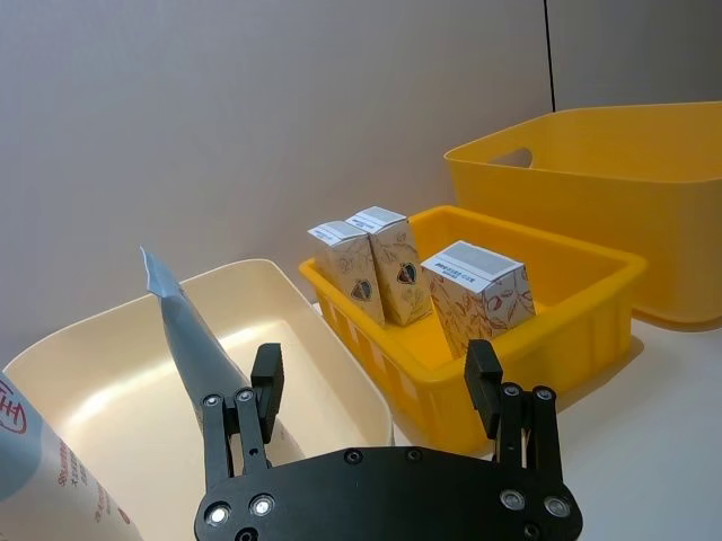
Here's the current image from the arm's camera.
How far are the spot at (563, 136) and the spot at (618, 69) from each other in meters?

approximately 0.146 m

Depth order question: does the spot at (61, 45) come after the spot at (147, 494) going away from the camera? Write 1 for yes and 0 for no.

1

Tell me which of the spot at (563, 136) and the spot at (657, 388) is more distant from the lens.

the spot at (563, 136)

